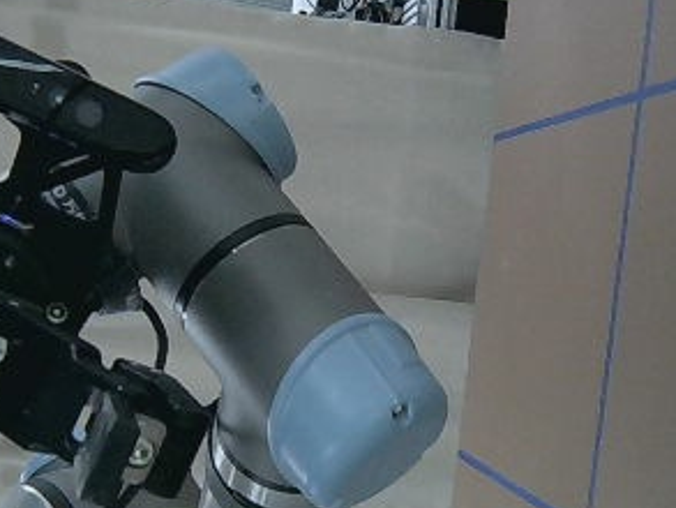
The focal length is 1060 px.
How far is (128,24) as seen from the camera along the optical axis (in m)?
1.87

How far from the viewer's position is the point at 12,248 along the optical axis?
0.41m

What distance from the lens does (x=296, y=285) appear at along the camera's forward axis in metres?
0.45

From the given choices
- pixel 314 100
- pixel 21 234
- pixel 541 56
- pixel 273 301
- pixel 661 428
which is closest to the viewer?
pixel 21 234

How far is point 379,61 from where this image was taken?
6.403ft

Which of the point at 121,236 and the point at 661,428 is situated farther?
the point at 661,428

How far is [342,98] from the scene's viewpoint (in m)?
1.93

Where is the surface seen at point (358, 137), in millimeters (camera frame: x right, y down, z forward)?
(38, -208, 1937)

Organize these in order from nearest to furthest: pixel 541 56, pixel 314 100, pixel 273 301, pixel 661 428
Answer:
pixel 273 301 → pixel 661 428 → pixel 541 56 → pixel 314 100

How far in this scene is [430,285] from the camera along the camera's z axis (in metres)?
1.97

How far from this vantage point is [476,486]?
1.28 m

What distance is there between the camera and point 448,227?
6.464 feet

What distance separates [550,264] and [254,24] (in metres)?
0.96

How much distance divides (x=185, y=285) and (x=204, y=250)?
0.058 feet

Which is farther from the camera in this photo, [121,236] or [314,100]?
[314,100]

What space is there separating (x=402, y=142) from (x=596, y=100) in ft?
2.95

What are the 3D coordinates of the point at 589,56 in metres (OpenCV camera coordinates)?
(0.256, -0.200, 1.093)

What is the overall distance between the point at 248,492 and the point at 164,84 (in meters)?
0.19

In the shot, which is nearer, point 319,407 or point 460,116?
point 319,407

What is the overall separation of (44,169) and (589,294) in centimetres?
70.7

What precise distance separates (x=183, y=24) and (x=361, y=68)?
1.051 feet

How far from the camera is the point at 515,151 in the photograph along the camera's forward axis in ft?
4.19

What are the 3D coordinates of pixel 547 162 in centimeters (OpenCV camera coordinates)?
(23.1, -10.0, 117.4)
